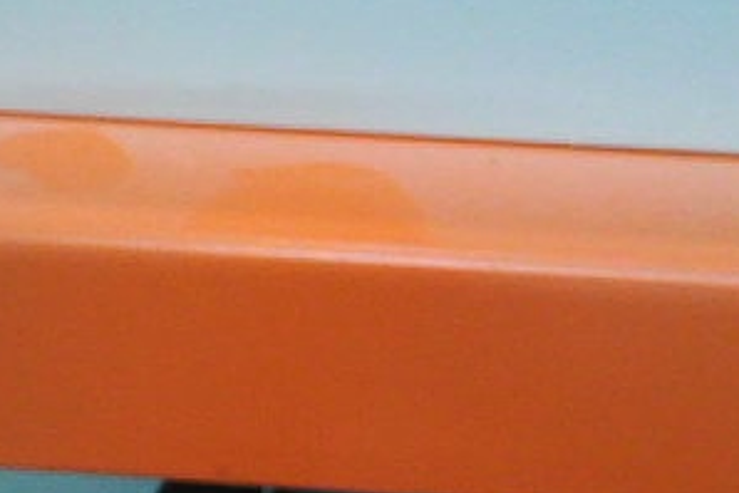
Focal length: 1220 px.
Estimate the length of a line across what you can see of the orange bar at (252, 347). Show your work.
Real span ≈ 3.0 cm
Edges: (245, 481), (265, 135)
Span in pixels = √((265 − 245)² + (481 − 135)²) = 347 px
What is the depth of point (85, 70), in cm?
10.9
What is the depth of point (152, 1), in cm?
10.6
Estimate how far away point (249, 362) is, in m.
0.096
